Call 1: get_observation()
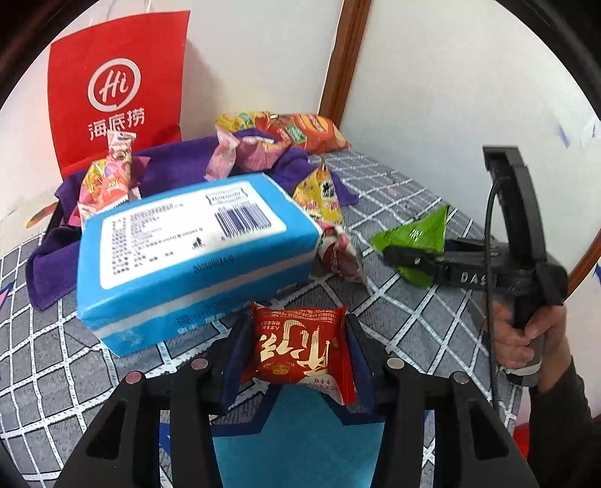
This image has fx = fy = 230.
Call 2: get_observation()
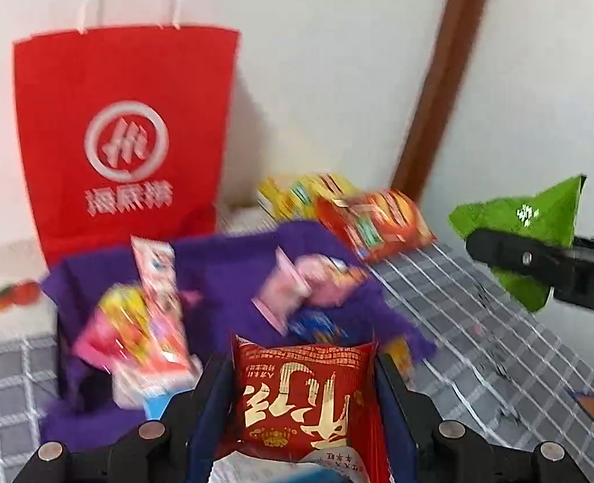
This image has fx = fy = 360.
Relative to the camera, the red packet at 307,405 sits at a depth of 9.7 cm.
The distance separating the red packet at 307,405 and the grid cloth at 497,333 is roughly 42.4 cm.
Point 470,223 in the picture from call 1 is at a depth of 34.4 cm.
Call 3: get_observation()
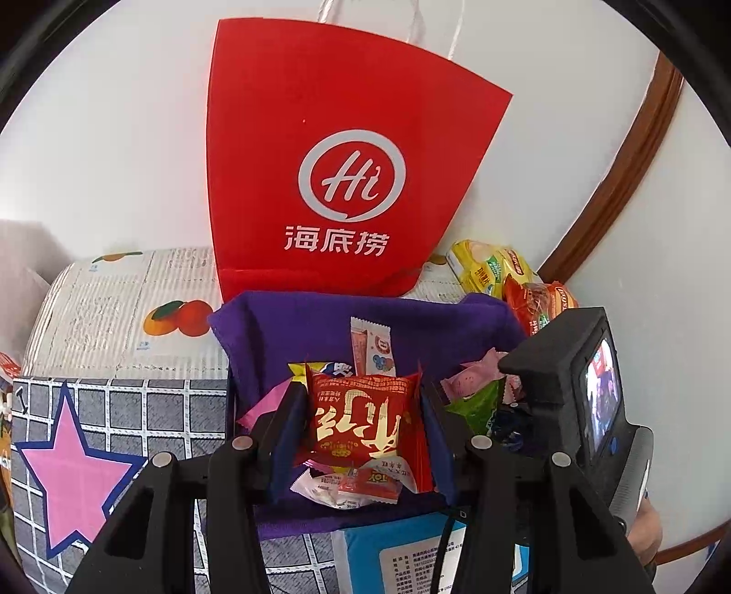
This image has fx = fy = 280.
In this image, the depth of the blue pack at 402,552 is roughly 12.8 cm.
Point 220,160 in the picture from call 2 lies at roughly 39.6 cm from the camera.
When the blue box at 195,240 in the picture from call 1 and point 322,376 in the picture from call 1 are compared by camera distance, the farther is the blue box at 195,240 in the picture from call 1.
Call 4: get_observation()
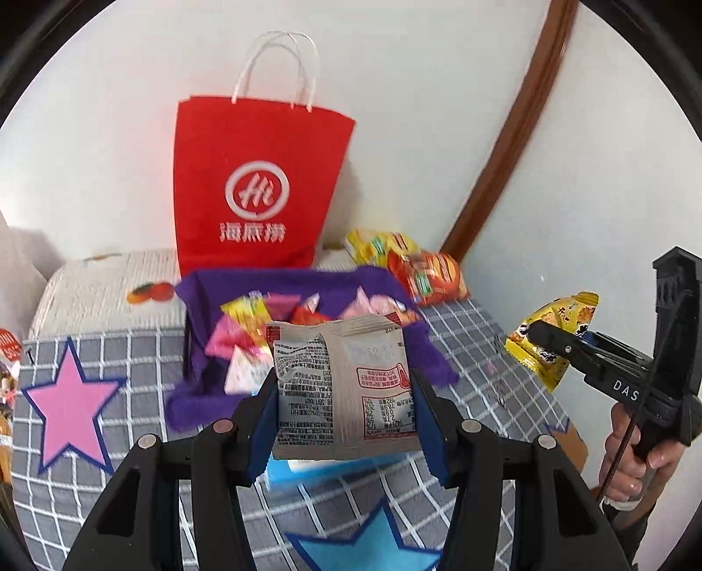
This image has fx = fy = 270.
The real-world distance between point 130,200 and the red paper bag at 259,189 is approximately 24.7 cm.
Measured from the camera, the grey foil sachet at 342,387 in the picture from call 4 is 10.5 cm away.
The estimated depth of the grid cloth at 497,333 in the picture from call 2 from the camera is 41.5 cm.
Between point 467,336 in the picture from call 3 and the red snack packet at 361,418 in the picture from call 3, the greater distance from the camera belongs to point 467,336 in the picture from call 3.
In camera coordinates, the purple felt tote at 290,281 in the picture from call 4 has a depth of 41.0 cm.
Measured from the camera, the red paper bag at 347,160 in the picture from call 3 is 18.5 cm away.
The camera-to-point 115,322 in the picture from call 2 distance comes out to 26.5 cm.
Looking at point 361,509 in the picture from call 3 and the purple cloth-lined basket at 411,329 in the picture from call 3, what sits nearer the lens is point 361,509 in the picture from call 3.
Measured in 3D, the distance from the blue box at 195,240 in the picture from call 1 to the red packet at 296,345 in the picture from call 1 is 7.8 cm.
